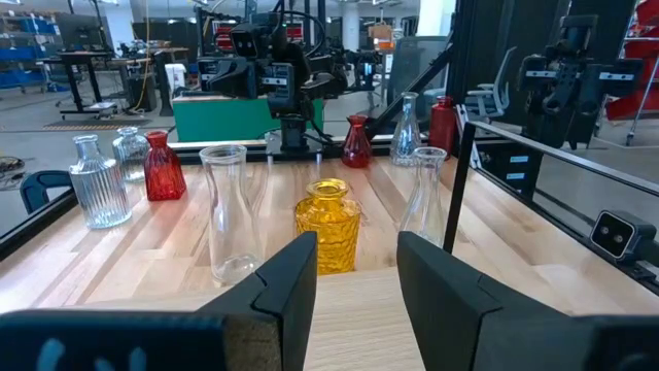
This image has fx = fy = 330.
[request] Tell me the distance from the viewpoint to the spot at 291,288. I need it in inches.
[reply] approx. 2.6 inches
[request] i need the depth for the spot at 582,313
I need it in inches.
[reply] approx. 12.5 inches
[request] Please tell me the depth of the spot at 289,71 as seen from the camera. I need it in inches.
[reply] approx. 20.6 inches
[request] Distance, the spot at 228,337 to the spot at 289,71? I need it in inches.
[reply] approx. 20.9 inches
